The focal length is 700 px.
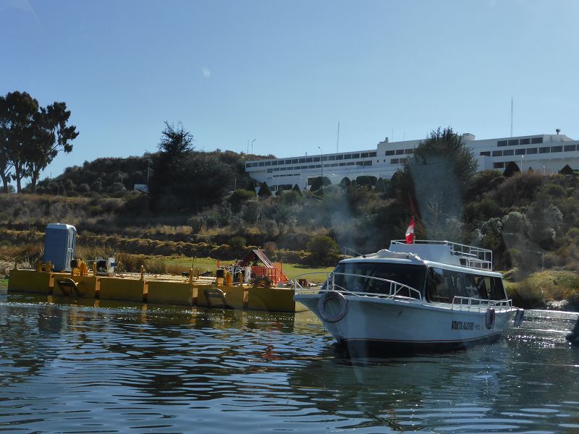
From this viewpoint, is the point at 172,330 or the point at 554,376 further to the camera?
the point at 172,330

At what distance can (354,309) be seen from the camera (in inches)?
682

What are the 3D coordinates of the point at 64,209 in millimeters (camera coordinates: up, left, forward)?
(851, 25174, 77938)

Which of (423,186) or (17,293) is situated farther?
(423,186)

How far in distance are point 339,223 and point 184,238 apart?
1382 cm

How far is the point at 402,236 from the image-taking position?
53.0 metres

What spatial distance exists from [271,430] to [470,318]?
12.1 meters

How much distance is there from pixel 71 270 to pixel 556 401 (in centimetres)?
2622

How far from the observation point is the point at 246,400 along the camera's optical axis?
1152 cm

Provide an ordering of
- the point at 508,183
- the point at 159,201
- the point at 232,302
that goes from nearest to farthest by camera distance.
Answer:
1. the point at 232,302
2. the point at 508,183
3. the point at 159,201

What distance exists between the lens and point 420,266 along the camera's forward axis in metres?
18.7

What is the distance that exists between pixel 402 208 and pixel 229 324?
3775 centimetres

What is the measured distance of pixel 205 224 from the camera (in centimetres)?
6844

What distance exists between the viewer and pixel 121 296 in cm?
2995

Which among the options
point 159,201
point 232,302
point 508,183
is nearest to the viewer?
point 232,302

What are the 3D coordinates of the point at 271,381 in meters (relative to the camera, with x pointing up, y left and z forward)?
(-3.19, 0.34, 13.47)

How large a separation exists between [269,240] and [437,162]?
16.3m

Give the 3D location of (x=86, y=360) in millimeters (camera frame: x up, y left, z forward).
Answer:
(-3042, 4299, 14734)

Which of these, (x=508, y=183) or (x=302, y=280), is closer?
(x=302, y=280)

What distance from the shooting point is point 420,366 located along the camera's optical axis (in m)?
16.6

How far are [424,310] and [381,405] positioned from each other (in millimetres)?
6690

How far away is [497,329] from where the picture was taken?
22.8 m

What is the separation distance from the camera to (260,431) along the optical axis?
376 inches
